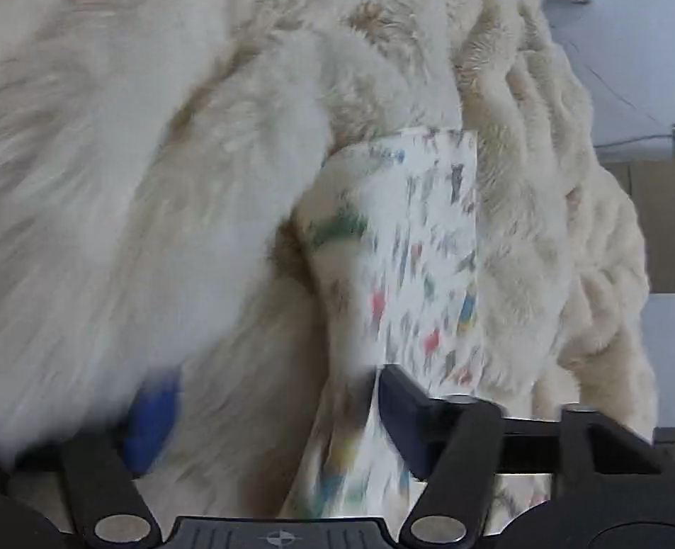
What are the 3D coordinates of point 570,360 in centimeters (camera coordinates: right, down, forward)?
(28.1, 10.4, 59.2)

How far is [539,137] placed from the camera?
481 mm

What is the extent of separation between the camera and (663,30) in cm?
141.9

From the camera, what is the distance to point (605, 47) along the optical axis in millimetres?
1528

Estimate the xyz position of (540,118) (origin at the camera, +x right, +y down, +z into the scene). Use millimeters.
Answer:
(209, -154, 498)

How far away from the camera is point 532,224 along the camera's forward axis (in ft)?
1.33

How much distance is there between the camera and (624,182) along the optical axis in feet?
4.24

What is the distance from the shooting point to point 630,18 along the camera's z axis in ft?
4.79

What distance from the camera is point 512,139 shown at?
0.41 metres

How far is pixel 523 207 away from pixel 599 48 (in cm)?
154.1

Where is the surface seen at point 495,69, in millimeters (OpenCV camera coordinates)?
(137, -170, 413)

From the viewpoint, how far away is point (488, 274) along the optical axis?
35.6 cm

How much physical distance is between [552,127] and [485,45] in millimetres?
175

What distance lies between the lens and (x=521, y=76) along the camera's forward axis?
512 mm
